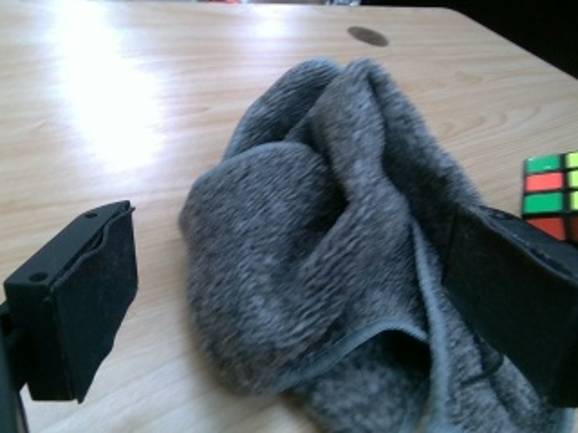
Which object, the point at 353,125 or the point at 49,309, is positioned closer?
the point at 49,309

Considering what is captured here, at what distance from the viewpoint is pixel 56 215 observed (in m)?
0.176

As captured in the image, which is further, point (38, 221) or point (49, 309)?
point (38, 221)

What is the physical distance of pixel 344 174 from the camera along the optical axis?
0.125m

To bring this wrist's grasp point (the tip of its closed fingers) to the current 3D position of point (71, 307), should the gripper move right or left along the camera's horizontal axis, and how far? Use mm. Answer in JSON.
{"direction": "left", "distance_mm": 37}

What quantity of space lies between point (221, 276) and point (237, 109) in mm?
178

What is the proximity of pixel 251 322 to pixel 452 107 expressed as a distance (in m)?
0.329

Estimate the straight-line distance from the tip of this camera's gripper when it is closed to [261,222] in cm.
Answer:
2.8

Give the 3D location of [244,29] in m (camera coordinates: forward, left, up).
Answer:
(0.379, 0.044, 0.183)

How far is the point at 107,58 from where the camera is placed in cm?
28.1

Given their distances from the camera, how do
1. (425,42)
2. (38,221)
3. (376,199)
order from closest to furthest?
(376,199) < (38,221) < (425,42)

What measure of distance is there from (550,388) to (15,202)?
20.7 cm

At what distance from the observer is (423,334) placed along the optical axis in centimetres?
15.2

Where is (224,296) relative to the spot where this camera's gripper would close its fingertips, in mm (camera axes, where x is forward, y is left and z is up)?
(18, 20, -25)

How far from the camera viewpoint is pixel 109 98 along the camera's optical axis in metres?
0.249

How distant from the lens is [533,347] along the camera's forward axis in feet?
0.247

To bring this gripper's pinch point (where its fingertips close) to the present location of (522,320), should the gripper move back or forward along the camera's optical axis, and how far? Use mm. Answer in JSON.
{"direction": "back", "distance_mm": 35}

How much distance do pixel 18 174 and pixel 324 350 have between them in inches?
6.74

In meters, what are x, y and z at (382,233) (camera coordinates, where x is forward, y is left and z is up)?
(0.127, -0.029, -0.005)

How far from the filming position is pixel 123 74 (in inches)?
10.70

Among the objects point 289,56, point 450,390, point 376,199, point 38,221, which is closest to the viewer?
point 376,199

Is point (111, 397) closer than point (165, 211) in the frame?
Yes

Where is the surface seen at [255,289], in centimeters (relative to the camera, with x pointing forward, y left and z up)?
(12.8, 1.1, -2.4)

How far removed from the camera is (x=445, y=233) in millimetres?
178

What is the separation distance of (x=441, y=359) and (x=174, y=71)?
262 millimetres

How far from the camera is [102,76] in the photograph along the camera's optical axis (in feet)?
0.865

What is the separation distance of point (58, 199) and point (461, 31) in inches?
22.00
